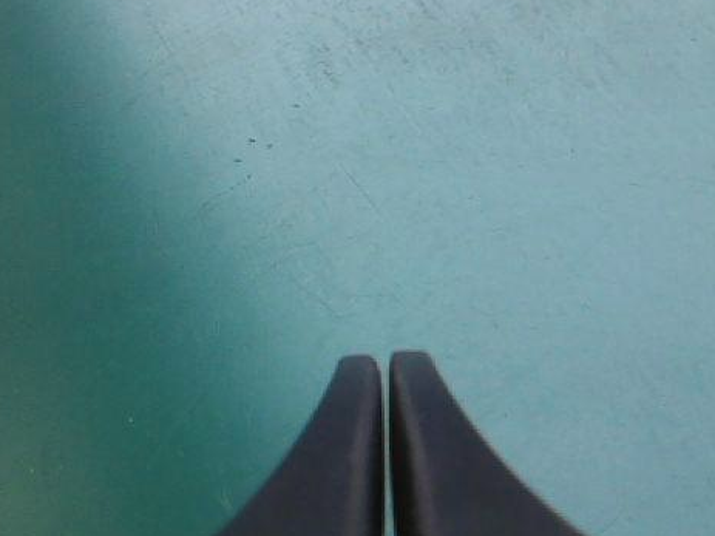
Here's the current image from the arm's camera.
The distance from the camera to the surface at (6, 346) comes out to 326 mm.
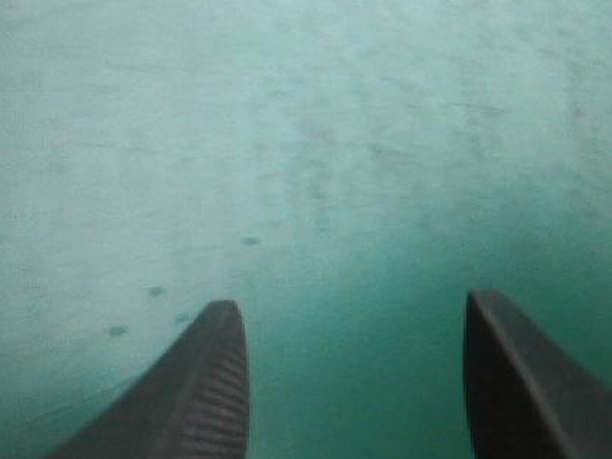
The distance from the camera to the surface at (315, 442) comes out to 222 mm.
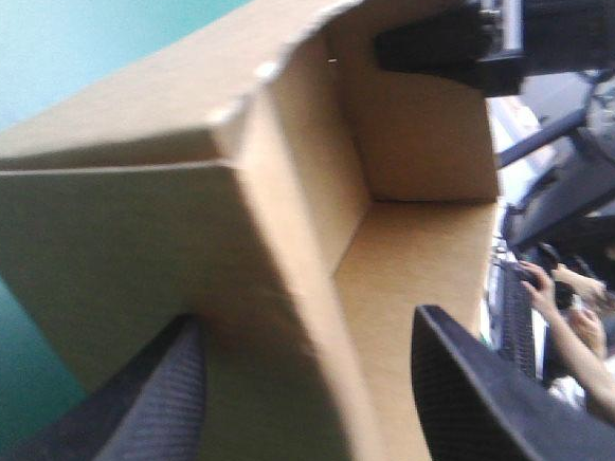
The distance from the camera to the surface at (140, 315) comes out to 131 mm.
